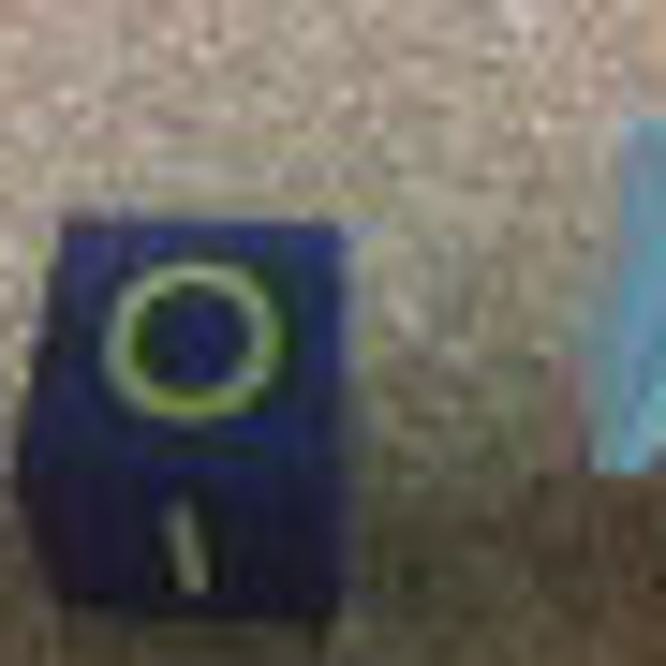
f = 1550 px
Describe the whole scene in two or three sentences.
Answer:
A dark blue block with a yellow-green ring on its top face and a short line on its front side sits on a speckled brown surface. Part of a light blue object with dark marks is visible at the right edge. The image is blurry.
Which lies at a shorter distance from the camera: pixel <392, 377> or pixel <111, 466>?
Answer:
Pixel <111, 466>
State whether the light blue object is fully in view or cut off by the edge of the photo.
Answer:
Cut off by the right edge
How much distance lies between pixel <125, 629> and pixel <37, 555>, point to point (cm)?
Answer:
Around 2.1 centimetres
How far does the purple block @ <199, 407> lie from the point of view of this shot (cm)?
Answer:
Around 15.9 centimetres
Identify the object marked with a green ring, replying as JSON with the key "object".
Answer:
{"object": "block"}
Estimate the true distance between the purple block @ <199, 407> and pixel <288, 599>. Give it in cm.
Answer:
Around 3.3 centimetres
